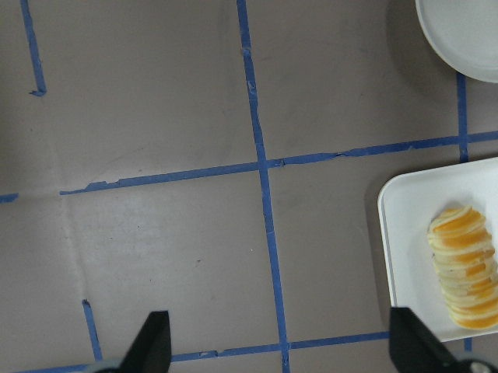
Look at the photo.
In gripper coordinates, how is the plate at (x=412, y=198) offset from the fingertips (inches)? Use a full sentence.
Answer: Relative to the gripper's fingertips, the plate at (x=412, y=198) is positioned 7.2 inches right, 0.5 inches up and 11.0 inches forward.
